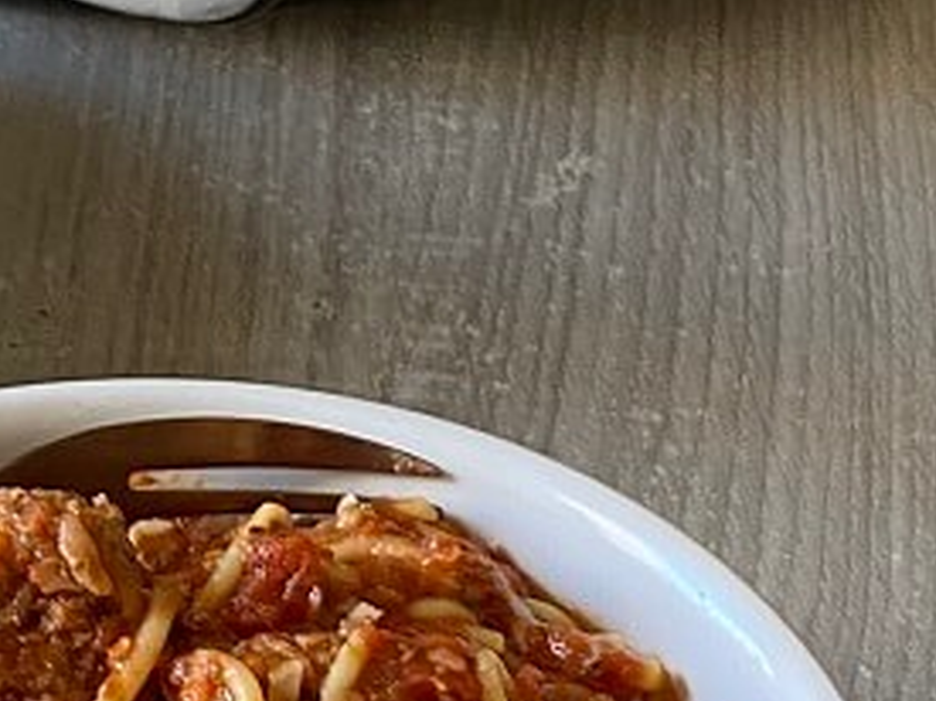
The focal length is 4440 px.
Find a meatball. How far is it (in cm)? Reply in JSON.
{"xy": [335, 569], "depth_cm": 59.2}
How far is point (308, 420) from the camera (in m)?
0.611
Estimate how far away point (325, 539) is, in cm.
59.8
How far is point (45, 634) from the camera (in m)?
0.572
